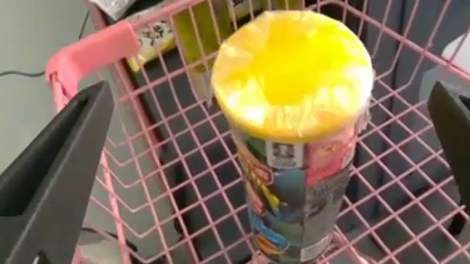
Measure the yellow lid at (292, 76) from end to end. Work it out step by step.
Actual size: about 6.9 cm
Opposite edges: (212, 76), (372, 76)
Size in pixels = 372 - 212 = 160 px
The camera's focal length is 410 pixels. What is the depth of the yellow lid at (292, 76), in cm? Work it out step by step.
Distance from the camera = focal length * actual size / size in pixels = 410 * 6.9 / 160 = 17.7 cm
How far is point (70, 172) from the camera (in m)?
0.092
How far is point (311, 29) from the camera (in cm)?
18.9
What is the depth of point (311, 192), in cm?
22.1
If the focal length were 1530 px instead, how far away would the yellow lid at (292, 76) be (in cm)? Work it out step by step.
Distance from the camera = focal length * actual size / size in pixels = 1530 * 6.9 / 160 = 66.0 cm
